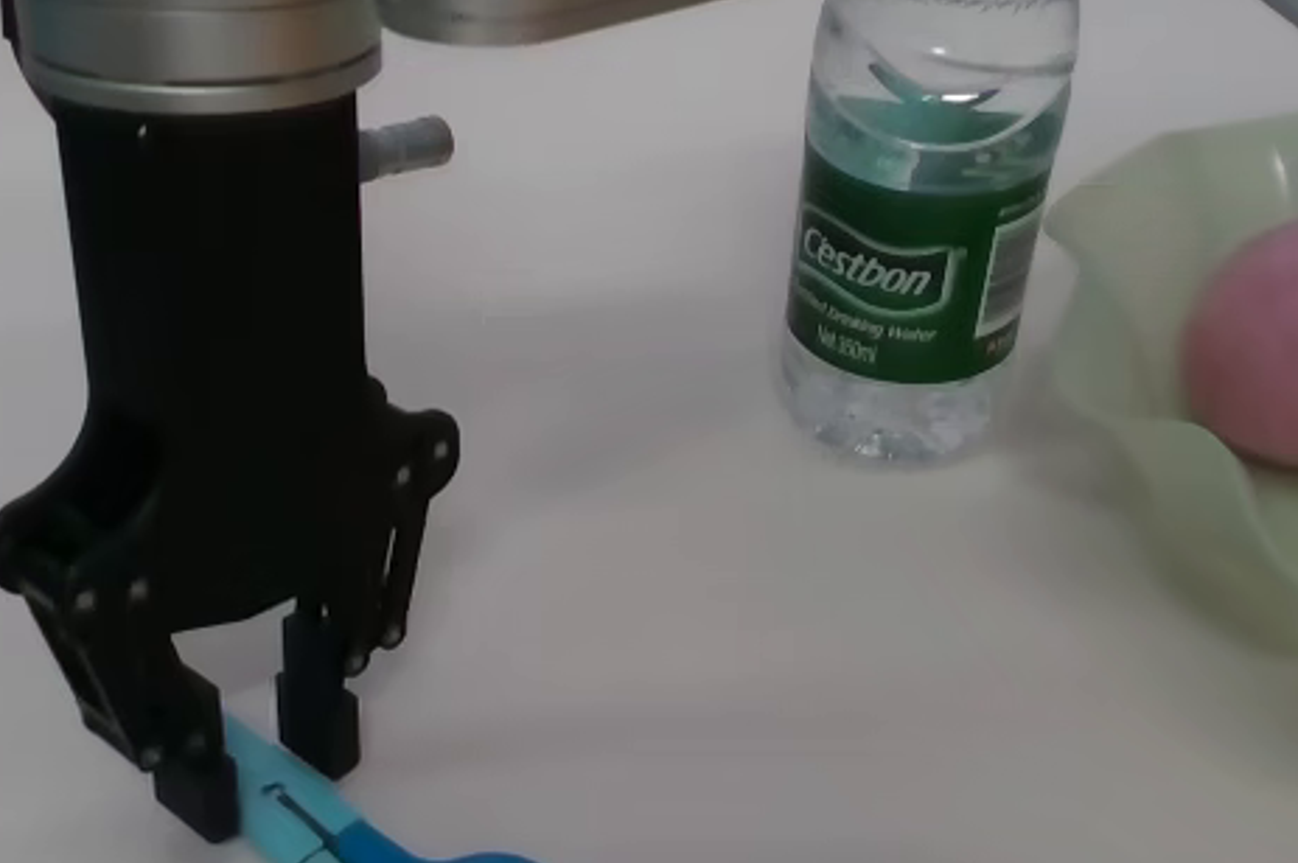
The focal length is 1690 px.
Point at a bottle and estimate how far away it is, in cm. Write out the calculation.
Location: (918, 166)
Opposite edges: (807, 112), (1057, 146)
Size in pixels = sqrt((1057 - 807)^2 + (146 - 112)^2) = 252 px
Real size: about 5.8 cm
Depth = focal length * real size / size in pixels = 1690 * 5.8 / 252 = 38.9 cm
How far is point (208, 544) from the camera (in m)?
0.288
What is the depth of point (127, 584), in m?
0.282
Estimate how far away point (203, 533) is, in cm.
28.7
